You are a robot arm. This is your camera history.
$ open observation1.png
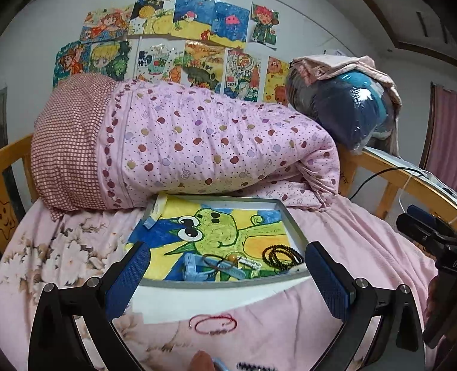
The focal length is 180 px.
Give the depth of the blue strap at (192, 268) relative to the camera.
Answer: 262 mm
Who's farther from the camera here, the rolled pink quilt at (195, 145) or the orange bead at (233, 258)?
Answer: the rolled pink quilt
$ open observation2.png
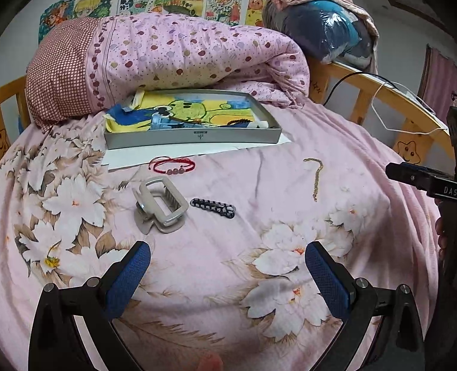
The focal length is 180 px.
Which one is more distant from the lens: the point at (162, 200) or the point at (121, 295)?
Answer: the point at (162, 200)
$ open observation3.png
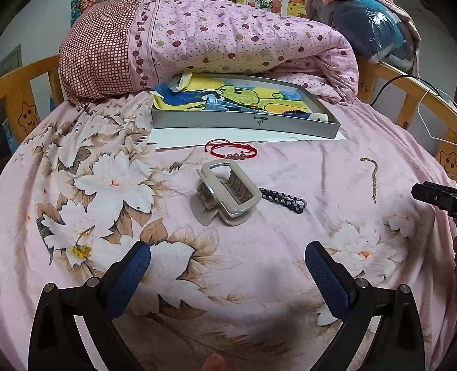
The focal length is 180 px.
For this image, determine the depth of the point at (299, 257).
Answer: 146 mm
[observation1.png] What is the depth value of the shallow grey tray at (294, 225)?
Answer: 419 mm
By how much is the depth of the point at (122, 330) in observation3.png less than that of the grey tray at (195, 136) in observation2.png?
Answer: 232 mm
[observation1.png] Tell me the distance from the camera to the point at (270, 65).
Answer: 1091 mm
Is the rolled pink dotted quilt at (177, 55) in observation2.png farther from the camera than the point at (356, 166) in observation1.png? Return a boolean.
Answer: false
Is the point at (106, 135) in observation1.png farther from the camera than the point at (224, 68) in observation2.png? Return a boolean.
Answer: false
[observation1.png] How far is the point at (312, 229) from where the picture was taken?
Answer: 441 mm
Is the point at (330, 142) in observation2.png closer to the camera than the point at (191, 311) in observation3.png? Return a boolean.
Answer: false
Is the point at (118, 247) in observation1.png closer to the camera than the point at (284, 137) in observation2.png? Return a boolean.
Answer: true
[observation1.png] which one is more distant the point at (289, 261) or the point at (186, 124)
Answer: the point at (186, 124)
